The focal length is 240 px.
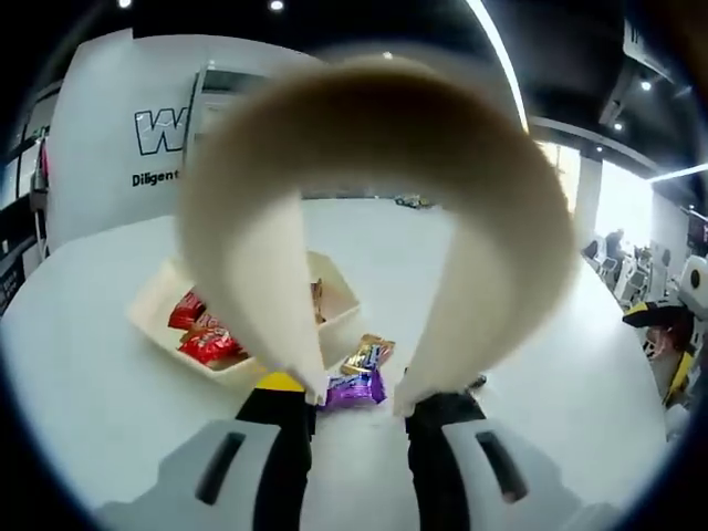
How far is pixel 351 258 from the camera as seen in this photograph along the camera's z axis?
0.36 m

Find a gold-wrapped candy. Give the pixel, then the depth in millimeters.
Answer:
[370,354], 157 millimeters

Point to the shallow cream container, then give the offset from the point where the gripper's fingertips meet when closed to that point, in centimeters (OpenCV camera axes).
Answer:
(337, 297), offset (-1.5, -2.5, 6.6)

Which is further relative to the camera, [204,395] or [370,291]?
[370,291]

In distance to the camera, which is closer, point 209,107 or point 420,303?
point 420,303

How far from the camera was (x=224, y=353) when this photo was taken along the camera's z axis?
112 mm

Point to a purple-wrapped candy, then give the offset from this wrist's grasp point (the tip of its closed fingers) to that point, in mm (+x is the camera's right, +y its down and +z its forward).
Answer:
(354,388), offset (0, 21, -1)

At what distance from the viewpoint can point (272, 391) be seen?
3.00 inches

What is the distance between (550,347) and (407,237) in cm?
38.5

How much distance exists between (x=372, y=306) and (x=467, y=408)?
0.577 ft

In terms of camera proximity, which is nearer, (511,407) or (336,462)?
(336,462)

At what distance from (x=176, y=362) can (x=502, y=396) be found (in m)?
0.25

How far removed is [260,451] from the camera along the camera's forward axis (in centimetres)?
4.4

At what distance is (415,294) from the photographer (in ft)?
0.89

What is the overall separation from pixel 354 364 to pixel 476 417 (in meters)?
0.10

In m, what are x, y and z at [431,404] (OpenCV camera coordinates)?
(0.025, 0.047, 0.068)

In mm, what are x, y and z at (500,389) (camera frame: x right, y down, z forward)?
(109, 95, 137)

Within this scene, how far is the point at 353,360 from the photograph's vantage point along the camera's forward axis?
0.15m

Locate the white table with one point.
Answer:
(564, 382)

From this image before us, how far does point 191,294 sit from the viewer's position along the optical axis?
17.3 centimetres

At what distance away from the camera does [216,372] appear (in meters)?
0.10
